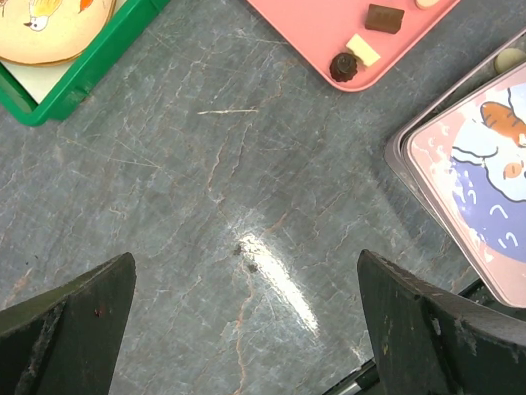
Question: How far in the gripper's pointing direction does the smooth pink tray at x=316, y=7 lie beyond the fingertips, in millimetres?
Answer: 354 millimetres ahead.

Question: lateral delta fingertips to the chocolate at x=382, y=19
Report lengths in millimetres.
Answer: Roughly 138 millimetres right for the chocolate at x=382, y=19.

Question: Say whether the smooth pink tray is left of the gripper.
Answer: no

Question: find the forward offset of the chocolate at x=382, y=19 from the fingertips along the tool axis
Report lengths in millimetres.
Answer: Something like 323 millimetres.

